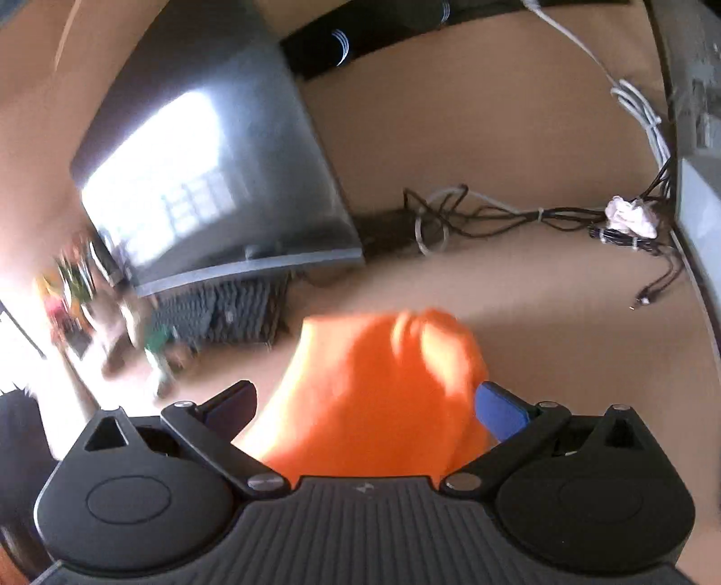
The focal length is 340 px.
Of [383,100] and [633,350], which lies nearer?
[633,350]

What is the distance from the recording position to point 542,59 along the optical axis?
0.847 feet

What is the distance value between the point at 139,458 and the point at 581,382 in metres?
0.358

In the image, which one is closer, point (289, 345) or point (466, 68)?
point (466, 68)

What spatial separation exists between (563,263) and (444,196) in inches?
7.60

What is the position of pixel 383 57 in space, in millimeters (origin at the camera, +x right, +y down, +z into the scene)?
(23, -305, 336)

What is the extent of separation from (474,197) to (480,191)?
1.4 centimetres

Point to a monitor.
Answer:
(216, 179)

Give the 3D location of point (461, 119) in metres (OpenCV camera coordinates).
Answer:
(0.121, -0.227, 0.361)

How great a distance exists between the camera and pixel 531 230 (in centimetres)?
43.1

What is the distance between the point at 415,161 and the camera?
17.03 inches

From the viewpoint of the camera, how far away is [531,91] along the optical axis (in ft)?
0.966

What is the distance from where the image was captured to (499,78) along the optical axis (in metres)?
0.302

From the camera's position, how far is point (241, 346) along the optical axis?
54.5 cm

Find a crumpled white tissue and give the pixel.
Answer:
(631, 216)

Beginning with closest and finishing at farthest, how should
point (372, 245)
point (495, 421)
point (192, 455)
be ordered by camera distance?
1. point (192, 455)
2. point (495, 421)
3. point (372, 245)

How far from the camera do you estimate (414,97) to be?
14.31 inches

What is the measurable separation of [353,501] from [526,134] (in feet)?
1.389

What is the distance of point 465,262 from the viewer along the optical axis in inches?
18.79
